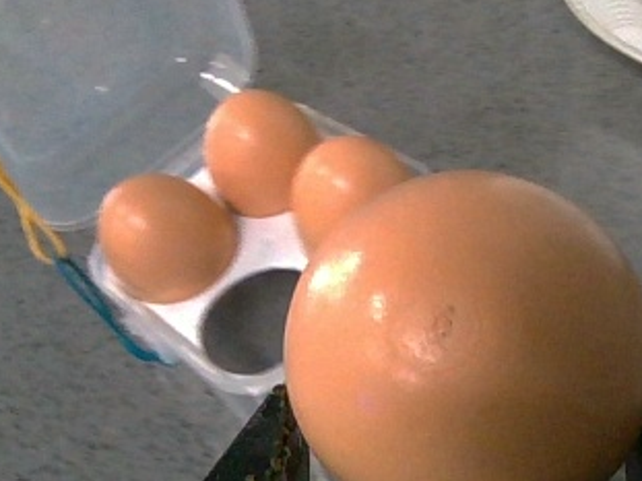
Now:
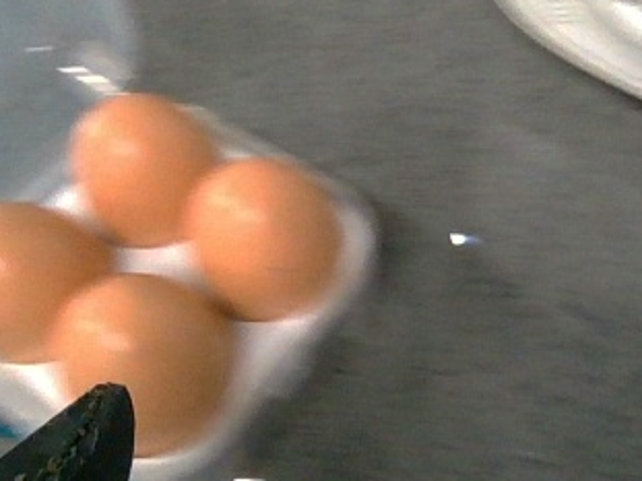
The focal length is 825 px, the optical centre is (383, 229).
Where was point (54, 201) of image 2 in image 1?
[190, 178]
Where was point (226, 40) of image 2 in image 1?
[337, 57]
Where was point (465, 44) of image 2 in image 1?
[545, 53]
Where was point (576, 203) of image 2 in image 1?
[638, 185]
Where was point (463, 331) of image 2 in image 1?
hidden
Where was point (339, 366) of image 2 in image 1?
hidden
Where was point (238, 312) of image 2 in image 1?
hidden
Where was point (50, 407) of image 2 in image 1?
[182, 337]
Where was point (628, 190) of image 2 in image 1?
out of view
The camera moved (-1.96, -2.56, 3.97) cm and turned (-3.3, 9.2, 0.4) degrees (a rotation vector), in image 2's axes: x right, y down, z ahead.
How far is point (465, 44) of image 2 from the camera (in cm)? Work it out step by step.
Match in image 1: (545, 53)
Lens distortion: small
With the camera's turn undone = (545, 53) rotated by (3.3, -9.2, -0.4) degrees = (410, 6)
Disparity in x = 410 - 465 = -55 px
Pixels from centre = 410 - 383 = 27 px
Depth = (focal length * move right - pixels from centre * move ahead) / disparity = (825 * (-1.96) - 27 * 3.97) / (-55) = (-1617 - 107.19) / (-55) = -1724.19 / (-55) = 31.3 cm
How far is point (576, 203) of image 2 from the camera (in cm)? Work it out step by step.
Match in image 1: (638, 185)
Lens distortion: small
With the camera's turn undone = (638, 185) rotated by (3.3, -9.2, -0.4) degrees = (499, 138)
Disparity in x = 499 - 576 = -77 px
Pixels from centre = 499 - 383 = 116 px
Depth = (focal length * move right - pixels from centre * move ahead) / disparity = (825 * (-1.96) - 116 * 3.97) / (-77) = (-1617 - 460.52) / (-77) = -2077.52 / (-77) = 27.0 cm
